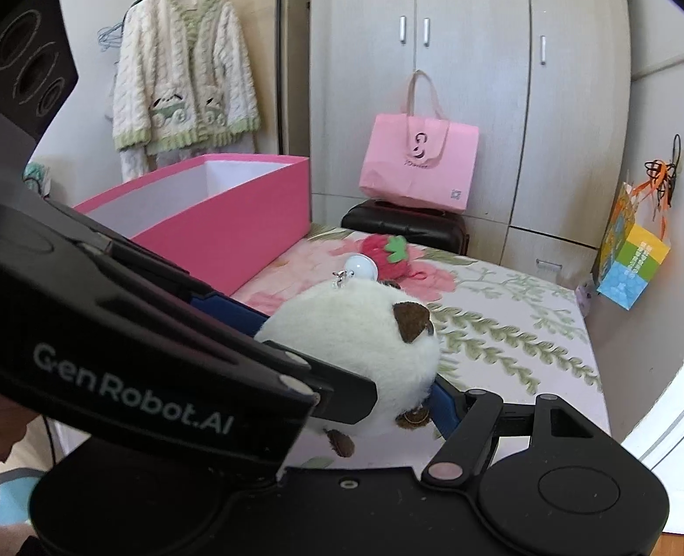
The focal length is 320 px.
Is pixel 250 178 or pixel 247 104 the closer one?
pixel 250 178

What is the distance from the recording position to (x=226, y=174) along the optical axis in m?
0.470

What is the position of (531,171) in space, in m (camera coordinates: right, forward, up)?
(0.567, 0.830, 0.332)

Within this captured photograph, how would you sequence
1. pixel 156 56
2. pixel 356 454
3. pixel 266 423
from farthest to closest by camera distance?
1. pixel 156 56
2. pixel 356 454
3. pixel 266 423

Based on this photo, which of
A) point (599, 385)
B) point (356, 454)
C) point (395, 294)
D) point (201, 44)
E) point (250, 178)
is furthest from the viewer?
point (201, 44)

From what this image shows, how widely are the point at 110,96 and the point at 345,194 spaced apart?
1221mm

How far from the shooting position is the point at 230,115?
1.039 m

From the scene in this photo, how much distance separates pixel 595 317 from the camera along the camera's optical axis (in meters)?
0.778

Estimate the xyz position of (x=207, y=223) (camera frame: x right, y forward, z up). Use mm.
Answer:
(-118, 268, 49)

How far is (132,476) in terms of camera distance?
45mm

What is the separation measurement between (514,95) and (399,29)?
1.287 feet

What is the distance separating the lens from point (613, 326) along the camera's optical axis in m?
0.634

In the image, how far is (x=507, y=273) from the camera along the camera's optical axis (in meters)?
0.383

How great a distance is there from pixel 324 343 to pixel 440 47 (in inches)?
39.37

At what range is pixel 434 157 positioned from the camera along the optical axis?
2.713ft

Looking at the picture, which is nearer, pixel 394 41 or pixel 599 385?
pixel 599 385

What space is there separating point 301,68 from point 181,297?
1297mm

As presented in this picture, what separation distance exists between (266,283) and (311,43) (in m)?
0.947

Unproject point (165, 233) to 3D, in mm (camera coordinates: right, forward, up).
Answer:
(-137, 226, 37)

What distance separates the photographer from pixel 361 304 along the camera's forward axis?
4.74 inches

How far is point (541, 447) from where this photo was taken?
0.054 meters

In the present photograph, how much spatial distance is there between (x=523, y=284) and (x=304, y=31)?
126.3cm

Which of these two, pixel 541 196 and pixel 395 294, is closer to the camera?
pixel 395 294
